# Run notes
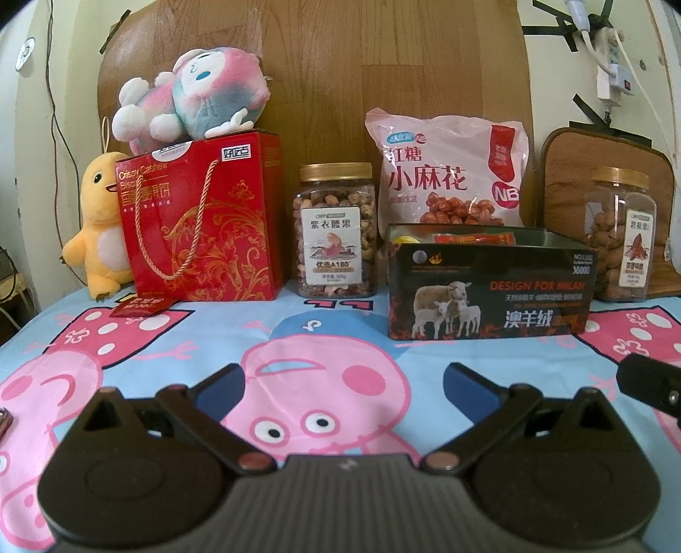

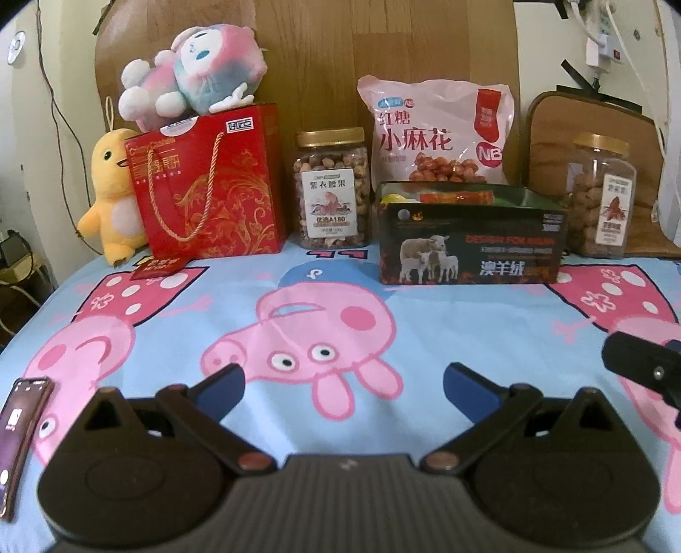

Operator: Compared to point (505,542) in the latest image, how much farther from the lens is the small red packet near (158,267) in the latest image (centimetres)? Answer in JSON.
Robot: {"result_cm": 33.8}
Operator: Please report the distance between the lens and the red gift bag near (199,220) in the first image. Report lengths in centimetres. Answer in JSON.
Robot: {"result_cm": 29.4}
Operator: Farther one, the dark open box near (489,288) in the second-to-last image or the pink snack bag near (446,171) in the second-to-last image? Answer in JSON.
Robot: {"result": "pink snack bag"}
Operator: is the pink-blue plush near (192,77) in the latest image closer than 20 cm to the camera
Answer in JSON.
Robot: {"result": false}
